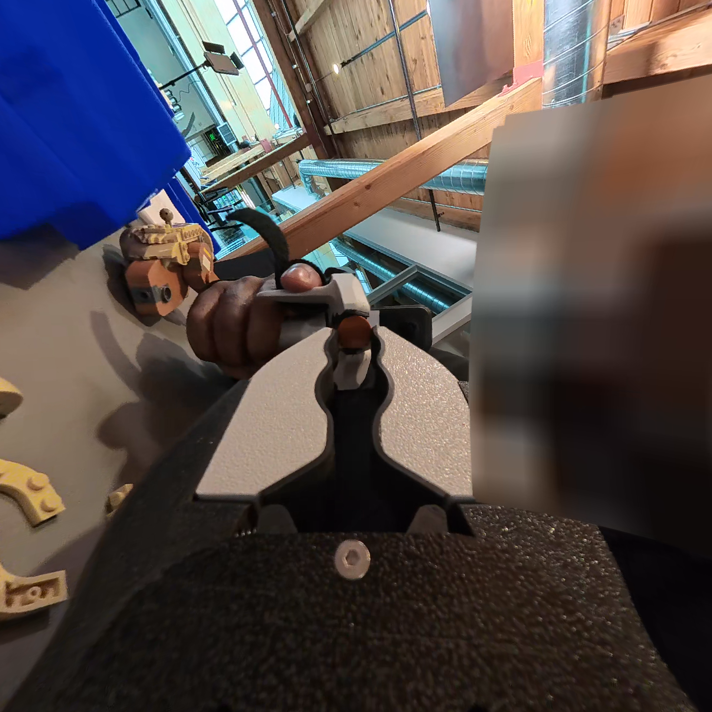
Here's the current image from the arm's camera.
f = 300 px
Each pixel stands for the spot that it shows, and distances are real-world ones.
[INFO] distance between the point at (68,271) and the point at (381,58): 486.1 cm
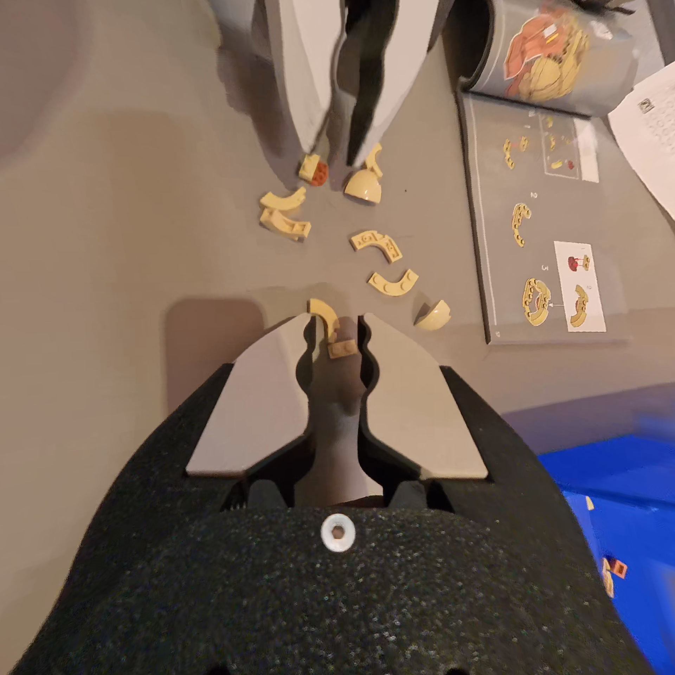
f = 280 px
[INFO] distance between the point at (356,503) and the point at (601,503): 16.3 cm
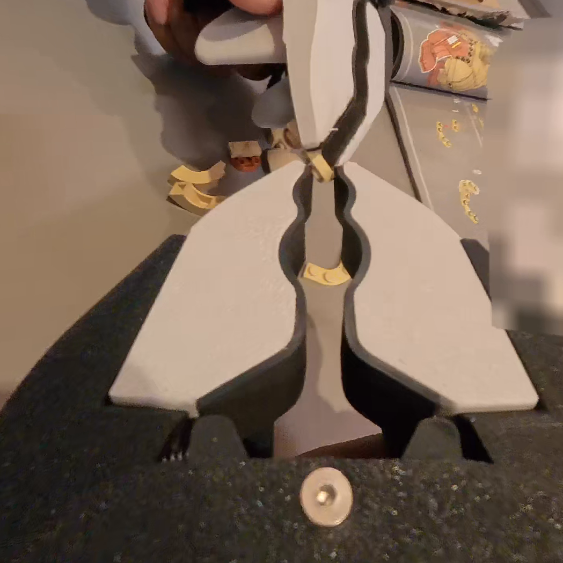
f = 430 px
[INFO] distance between the point at (226,23) and the point at (334,258): 11.7 cm
